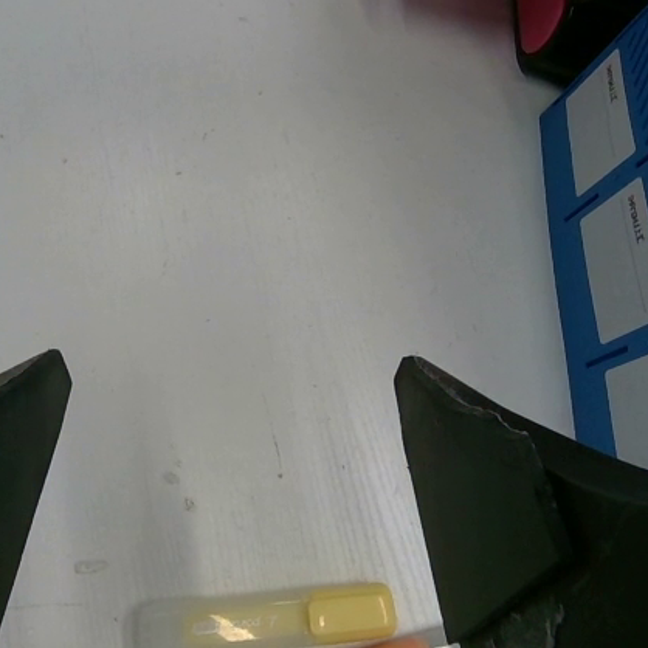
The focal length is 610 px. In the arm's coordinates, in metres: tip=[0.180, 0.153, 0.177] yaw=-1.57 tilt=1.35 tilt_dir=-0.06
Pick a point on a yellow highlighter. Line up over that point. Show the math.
Yellow highlighter: pixel (188, 628)
Where the gripper would land: (152, 481)
Offset right in the image ≈ 0.020 m
Offset up in the image ≈ -0.062 m
Image right, in the arm's axes = (cos(yaw), sin(yaw)) = (cos(-1.57), sin(-1.57)) = (0.001, -1.000)
Image up, in the arm's axes = (-sin(yaw), cos(yaw)) = (1.000, 0.001)
Move = offset right · image right + offset up · image up = 0.020 · (0.001, -1.000) + (-0.062) · (1.000, 0.001) = (-0.062, -0.020) m
New position = tip + move = (0.180, 0.153) + (-0.062, -0.020) = (0.118, 0.133) m
Distance to move = √((-0.062)² + (-0.020)²) = 0.065 m
Lined up to begin with (within 0.02 m)? 0.065 ≥ 0.02, so no
